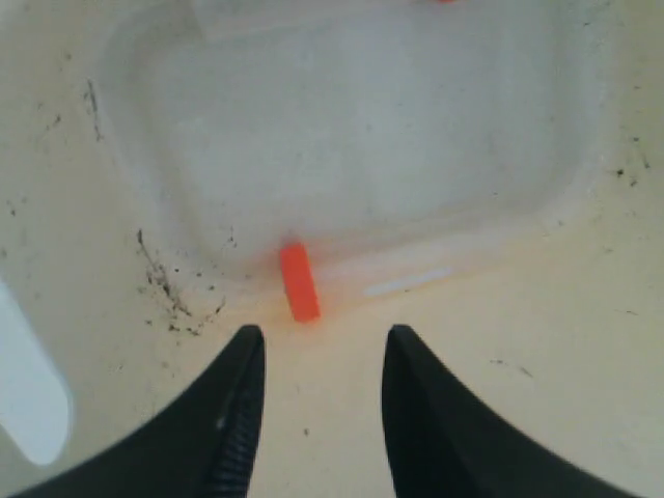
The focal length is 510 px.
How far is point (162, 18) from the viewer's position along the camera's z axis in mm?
196

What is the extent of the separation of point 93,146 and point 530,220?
0.672 ft

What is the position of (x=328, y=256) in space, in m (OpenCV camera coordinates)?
(-0.001, 0.014, 0.249)

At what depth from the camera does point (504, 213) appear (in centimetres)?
25.3

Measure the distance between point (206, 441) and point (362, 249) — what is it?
0.183 meters

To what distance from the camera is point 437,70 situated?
21.9 centimetres

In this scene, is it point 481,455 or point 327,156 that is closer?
point 481,455

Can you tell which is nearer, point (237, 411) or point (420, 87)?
point (237, 411)

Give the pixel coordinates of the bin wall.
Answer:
(465, 243)

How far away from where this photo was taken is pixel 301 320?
240mm

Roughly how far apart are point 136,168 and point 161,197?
0.016m

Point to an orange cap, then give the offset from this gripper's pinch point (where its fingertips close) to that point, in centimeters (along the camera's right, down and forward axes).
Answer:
[299, 282], offset (-1.4, -0.6, 12.1)

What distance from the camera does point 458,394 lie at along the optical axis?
0.088 m

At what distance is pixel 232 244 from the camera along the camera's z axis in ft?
0.785

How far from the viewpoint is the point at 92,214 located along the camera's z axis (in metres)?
0.222

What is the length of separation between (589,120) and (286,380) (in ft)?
0.622

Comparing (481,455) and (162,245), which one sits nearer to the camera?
(481,455)

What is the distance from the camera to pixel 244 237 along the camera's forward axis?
0.239 m

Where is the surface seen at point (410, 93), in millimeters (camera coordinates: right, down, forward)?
(34, -58, 222)
